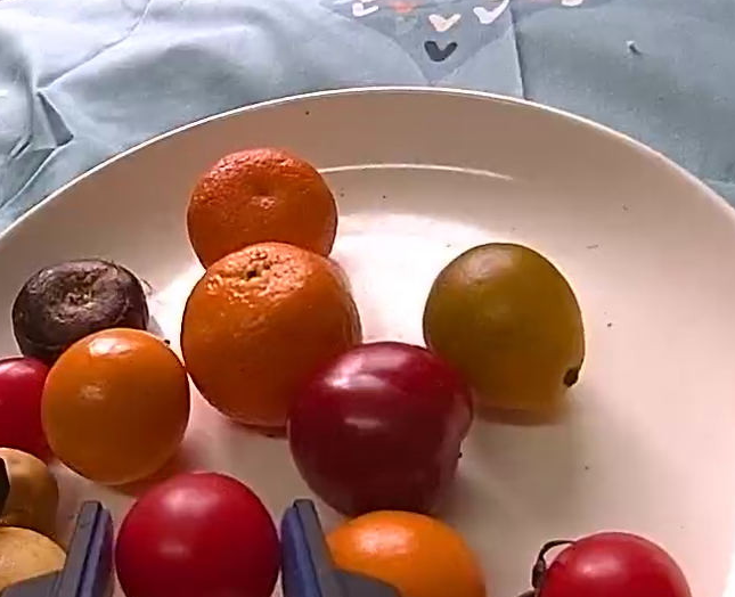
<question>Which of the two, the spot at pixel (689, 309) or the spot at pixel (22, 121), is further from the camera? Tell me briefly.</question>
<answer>The spot at pixel (22, 121), it's more distant.</answer>
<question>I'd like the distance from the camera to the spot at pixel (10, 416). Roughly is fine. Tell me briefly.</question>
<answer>Roughly 17 cm.</answer>
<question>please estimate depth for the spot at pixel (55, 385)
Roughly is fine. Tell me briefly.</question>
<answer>About 16 cm from the camera.</answer>
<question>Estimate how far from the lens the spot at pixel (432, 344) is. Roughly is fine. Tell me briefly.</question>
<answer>Roughly 17 cm.</answer>
